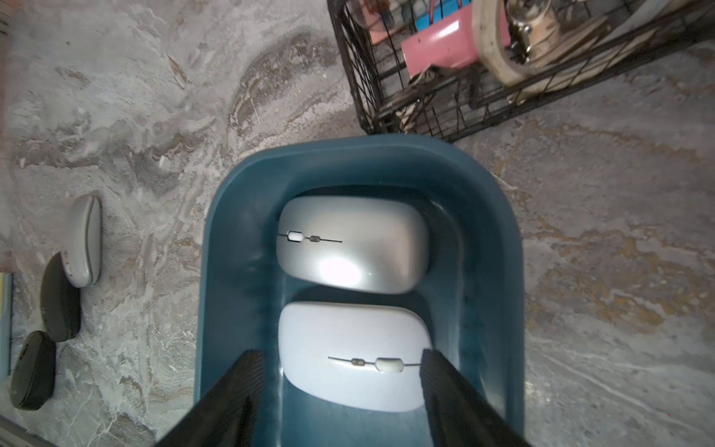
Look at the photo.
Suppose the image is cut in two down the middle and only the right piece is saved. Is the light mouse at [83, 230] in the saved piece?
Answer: no
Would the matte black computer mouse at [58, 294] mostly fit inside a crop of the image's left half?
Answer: yes
